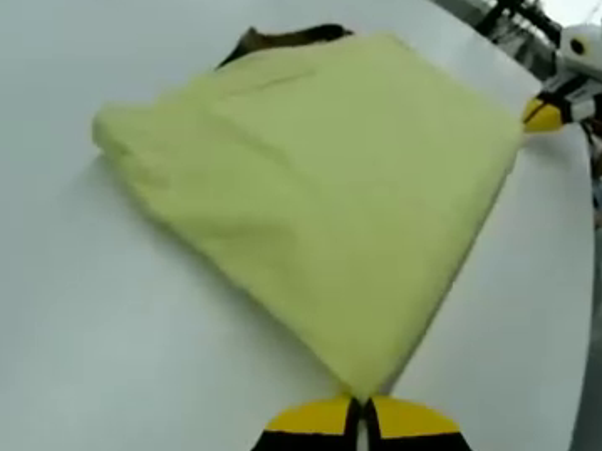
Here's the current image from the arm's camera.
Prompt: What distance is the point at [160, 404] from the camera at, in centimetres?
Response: 11.2 centimetres

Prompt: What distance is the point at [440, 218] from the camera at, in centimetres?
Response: 19.8 centimetres

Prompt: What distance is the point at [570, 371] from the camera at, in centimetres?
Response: 17.4 centimetres

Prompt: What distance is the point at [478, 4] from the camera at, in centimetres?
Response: 164.7 centimetres

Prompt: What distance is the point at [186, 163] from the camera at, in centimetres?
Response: 16.3 centimetres

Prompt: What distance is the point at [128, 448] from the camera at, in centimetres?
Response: 9.8 centimetres

